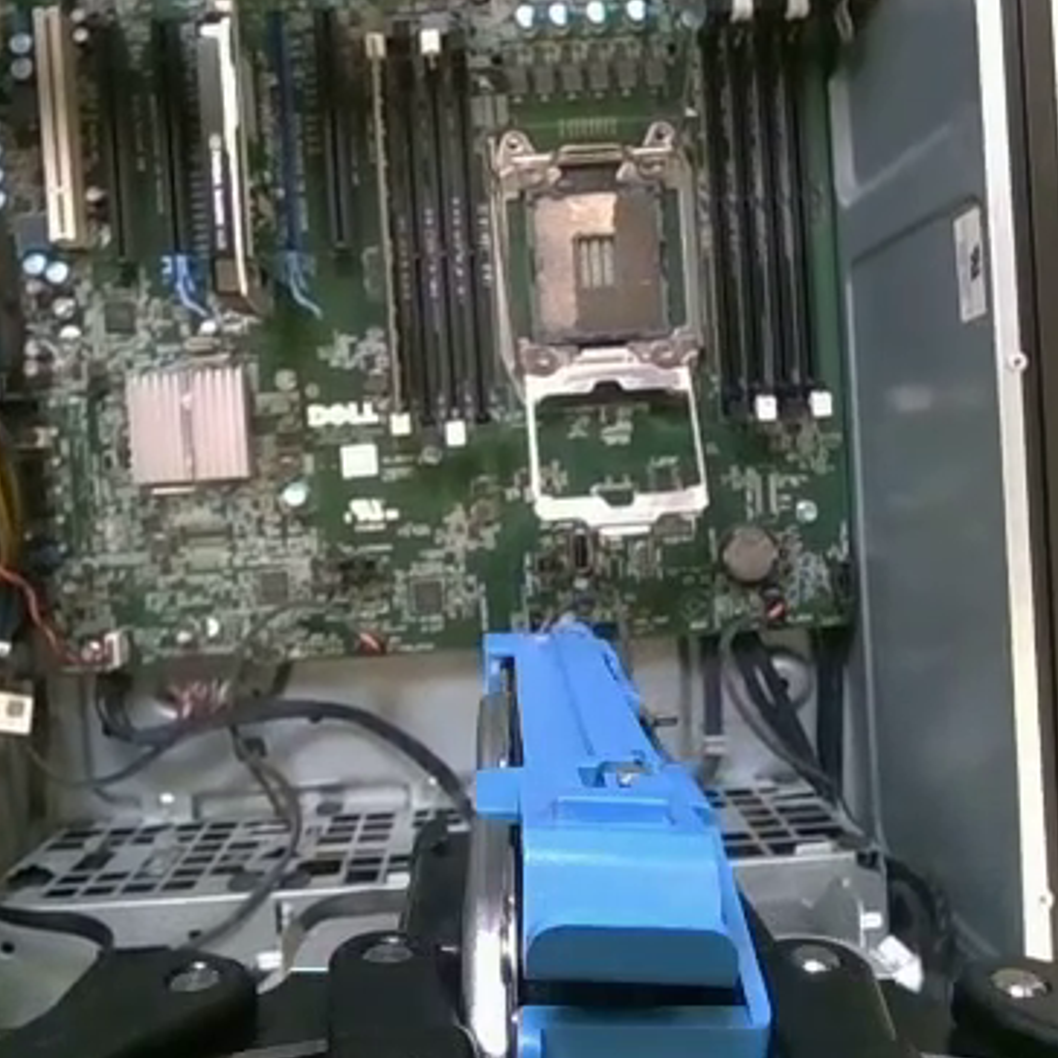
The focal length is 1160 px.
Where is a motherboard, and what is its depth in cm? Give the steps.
Position in the image: (408, 184)
Endpoints: (1, 258), (828, 212)
Size in pixels = √((828 - 1)² + (258 - 212)²) = 828 px
Actual size ≈ 31.6 cm
Depth = focal length × actual size / size in pixels = 1160 × 31.6 / 828 = 44.3 cm
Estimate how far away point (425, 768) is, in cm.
45.2
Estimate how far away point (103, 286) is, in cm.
44.1
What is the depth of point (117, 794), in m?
0.462
